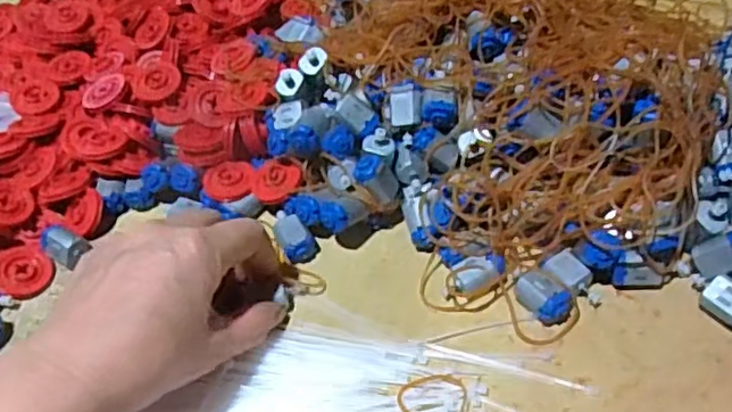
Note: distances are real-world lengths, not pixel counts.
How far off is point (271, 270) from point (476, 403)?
0.426 feet

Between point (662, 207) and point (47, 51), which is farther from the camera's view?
point (47, 51)

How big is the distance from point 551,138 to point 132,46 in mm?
322

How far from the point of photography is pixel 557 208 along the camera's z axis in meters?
0.363

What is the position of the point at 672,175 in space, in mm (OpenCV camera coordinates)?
(153, -15, 343)

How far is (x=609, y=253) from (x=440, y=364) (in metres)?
0.104

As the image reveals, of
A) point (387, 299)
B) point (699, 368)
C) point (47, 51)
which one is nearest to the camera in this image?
point (699, 368)

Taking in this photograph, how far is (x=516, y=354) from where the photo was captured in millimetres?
351

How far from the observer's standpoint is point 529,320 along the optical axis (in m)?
0.362

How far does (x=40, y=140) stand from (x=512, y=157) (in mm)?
311

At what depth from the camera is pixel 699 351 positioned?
34.1 cm

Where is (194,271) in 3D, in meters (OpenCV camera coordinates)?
(-0.077, 0.030, 0.310)

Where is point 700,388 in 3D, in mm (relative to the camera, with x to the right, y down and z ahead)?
(161, 88, 329)

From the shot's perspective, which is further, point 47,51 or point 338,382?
point 47,51

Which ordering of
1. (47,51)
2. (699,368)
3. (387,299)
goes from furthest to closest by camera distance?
1. (47,51)
2. (387,299)
3. (699,368)

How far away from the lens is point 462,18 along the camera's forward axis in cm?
42.1

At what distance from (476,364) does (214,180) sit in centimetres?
19.6

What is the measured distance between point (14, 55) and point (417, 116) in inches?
12.84

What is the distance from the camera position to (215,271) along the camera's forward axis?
32.2 centimetres

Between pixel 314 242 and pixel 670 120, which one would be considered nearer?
pixel 670 120

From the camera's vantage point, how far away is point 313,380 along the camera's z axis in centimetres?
34.6

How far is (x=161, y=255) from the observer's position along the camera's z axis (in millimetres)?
311

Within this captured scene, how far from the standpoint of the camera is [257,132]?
42.9 centimetres
